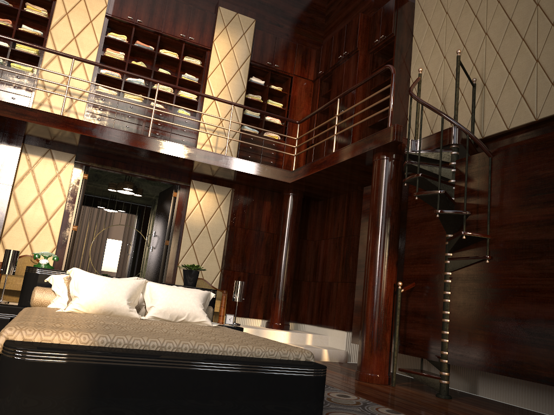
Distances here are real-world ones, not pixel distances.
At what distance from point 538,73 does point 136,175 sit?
15.8 ft

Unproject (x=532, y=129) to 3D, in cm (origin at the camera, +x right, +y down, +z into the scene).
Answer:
(238, -72, 446)

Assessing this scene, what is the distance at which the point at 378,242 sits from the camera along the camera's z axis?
4.60 meters

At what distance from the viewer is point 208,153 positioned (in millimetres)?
5979

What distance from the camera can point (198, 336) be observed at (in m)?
2.44

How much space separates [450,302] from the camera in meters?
4.09

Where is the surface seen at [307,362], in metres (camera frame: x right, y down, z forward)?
(0.15, 0.77, 2.39)

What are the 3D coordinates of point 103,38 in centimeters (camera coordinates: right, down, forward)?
(-235, -229, 648)

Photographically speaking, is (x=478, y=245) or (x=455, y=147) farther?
(x=455, y=147)

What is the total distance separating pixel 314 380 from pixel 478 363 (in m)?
2.11

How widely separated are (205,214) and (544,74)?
4.31 meters

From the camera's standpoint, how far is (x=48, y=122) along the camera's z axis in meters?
5.25

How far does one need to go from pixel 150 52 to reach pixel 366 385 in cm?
525

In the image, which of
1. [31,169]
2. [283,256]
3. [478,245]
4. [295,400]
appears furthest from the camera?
[283,256]

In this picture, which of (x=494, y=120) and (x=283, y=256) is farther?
(x=283, y=256)

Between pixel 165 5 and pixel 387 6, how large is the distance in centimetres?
312

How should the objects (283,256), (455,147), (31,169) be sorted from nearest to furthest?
1. (455,147)
2. (31,169)
3. (283,256)

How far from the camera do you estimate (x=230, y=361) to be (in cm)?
206

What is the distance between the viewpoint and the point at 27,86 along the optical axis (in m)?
5.25

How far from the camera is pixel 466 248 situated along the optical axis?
13.3 ft

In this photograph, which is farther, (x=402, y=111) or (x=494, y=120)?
(x=402, y=111)

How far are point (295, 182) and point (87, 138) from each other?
2.60m

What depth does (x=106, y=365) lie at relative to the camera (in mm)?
1839
